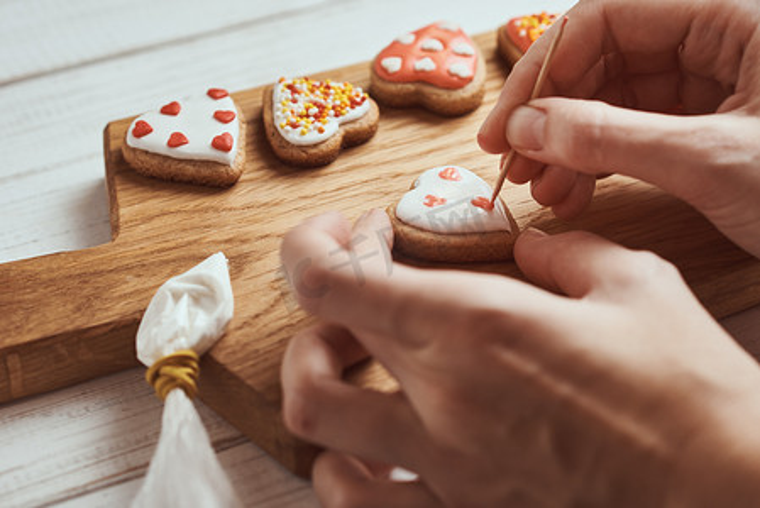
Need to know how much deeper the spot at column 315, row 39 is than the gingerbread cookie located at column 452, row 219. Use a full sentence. In this image, the spot at column 315, row 39 is behind the gingerbread cookie located at column 452, row 219 by roughly 0.147 m.
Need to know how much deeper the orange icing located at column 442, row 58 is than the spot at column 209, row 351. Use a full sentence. In this image, the orange icing located at column 442, row 58 is behind the spot at column 209, row 351 by roughly 0.089 m.
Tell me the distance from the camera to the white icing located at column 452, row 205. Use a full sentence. The distance from the camera to the white icing located at column 452, row 205 is 0.428 m.
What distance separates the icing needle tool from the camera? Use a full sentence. The distance from the camera to the icing needle tool is 0.408 m.
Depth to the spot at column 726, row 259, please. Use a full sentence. Looking through the camera, the spot at column 726, row 259 is about 0.422 m away.
